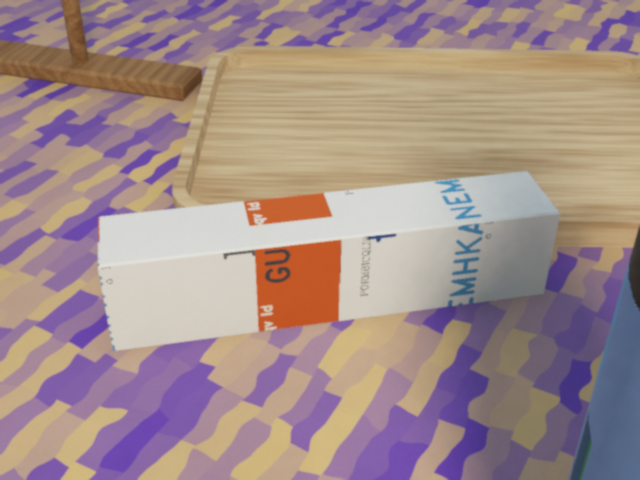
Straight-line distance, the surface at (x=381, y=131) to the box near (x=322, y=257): 18 cm.
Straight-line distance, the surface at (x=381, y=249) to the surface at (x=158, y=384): 11 cm.
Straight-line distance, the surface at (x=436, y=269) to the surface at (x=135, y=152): 21 cm.
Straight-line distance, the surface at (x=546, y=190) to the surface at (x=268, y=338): 18 cm.
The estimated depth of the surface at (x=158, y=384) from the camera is 35 cm.
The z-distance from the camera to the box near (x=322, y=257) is 35 cm.
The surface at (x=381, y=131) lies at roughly 51 cm from the camera.
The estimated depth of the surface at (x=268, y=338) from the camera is 37 cm.
